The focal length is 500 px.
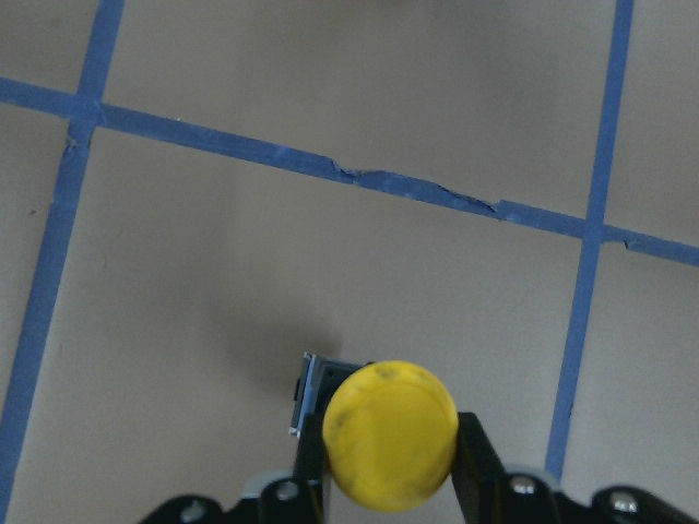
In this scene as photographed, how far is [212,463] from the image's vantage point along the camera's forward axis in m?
0.217

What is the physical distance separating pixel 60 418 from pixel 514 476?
0.181 meters

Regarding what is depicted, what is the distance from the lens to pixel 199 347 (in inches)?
8.56

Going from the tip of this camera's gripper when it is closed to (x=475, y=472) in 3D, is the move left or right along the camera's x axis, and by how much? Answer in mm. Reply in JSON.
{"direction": "right", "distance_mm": 19}

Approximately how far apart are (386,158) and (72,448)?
0.183 m

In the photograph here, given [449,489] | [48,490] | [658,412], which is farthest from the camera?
[658,412]

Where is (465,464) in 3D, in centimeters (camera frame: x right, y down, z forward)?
(3.0, 5.6, 13.7)

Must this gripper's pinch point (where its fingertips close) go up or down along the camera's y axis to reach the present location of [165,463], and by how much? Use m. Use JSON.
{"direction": "down", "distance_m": 0.027}

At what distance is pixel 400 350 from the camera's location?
0.235m

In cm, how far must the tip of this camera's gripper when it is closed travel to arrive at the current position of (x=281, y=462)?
8.3

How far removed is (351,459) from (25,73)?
0.199 meters

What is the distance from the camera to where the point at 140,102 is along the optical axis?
215 mm

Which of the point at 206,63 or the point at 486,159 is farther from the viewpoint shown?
the point at 486,159

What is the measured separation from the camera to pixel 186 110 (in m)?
0.218

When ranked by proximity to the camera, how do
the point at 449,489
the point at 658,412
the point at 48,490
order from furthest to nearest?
1. the point at 658,412
2. the point at 449,489
3. the point at 48,490

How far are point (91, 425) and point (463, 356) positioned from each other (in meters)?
0.166

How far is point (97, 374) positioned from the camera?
0.209m

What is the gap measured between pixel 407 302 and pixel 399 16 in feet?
0.444

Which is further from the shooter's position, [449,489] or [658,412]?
[658,412]

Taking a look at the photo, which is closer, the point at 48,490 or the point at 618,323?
the point at 48,490

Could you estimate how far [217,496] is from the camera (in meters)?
0.217

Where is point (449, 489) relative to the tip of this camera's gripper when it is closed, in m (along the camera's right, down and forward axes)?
(0.034, 0.049, 0.079)

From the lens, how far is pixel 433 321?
239mm

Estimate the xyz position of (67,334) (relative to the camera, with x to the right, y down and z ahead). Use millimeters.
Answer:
(-119, 31, 207)

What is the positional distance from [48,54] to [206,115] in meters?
0.067

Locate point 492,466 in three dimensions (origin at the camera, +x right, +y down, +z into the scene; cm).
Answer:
(3.4, 5.1, 12.5)

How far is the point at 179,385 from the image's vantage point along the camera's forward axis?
21.5 cm
